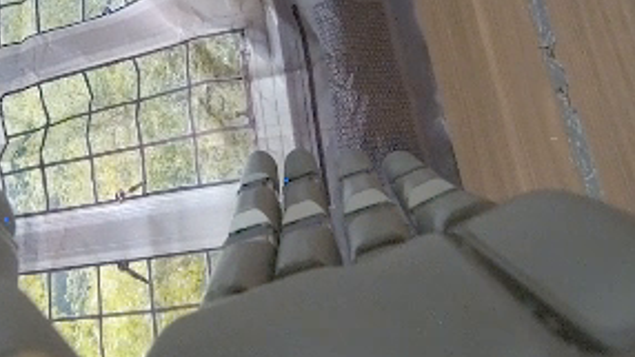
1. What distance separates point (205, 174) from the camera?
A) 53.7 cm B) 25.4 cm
A) 53.7 cm
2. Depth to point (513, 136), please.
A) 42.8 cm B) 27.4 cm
A) 42.8 cm
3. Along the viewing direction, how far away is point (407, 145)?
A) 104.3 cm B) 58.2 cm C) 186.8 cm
B) 58.2 cm
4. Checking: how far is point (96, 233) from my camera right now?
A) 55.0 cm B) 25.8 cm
A) 55.0 cm
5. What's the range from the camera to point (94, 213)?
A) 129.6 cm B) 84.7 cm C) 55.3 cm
C) 55.3 cm
